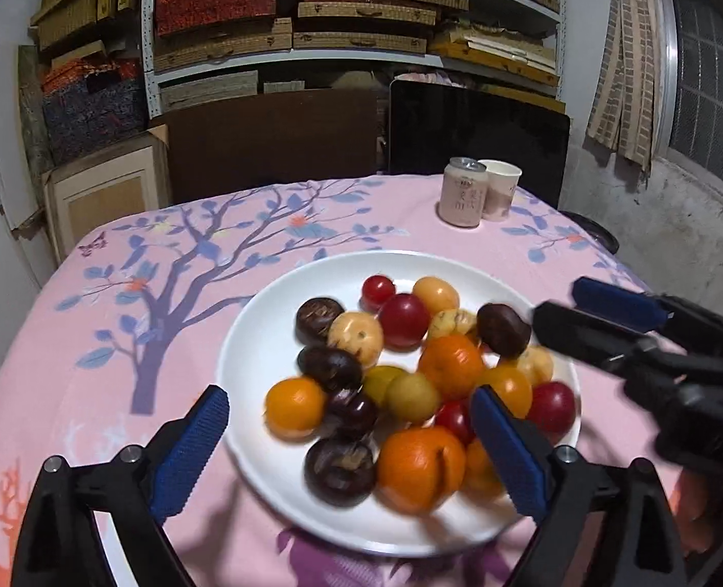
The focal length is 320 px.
Based on this photo, what's the distance between the spot at pixel (445,47) and the spot at pixel (513,256) in millimetres? Tell me briefly. Answer: About 1128 mm apart.
How far back from the lens is the spot at pixel (156,175) in millimetres? Tell me briefly. Answer: 933 mm or so.
depth of the spot at pixel (541,111)
(Unit: millimetres) Tell me briefly. Answer: 1132 mm.
Is it the spot at pixel (524,159) or the spot at pixel (445,47) that's closer to the camera? Tell me briefly. Answer: It's the spot at pixel (445,47).
Find the distance between the spot at pixel (185,198) and the camera. (Unit: millimetres) Tell me briefly. Answer: Depth: 1055 mm.
Give the depth of the spot at pixel (513,256) relative to the camera. (Unit: millimetres) Tell me briefly. Answer: It's roughly 375 mm from the lens.
Estimate the distance between the camera and the spot at pixel (387,208). (Unit: millimetres) Tell me briefly. Answer: The depth is 455 mm.
Based on this photo, what's the distance between the spot at pixel (524,159) and the spot at pixel (541,111) in millimetres? Tell me briefly. Answer: My estimate is 274 mm.
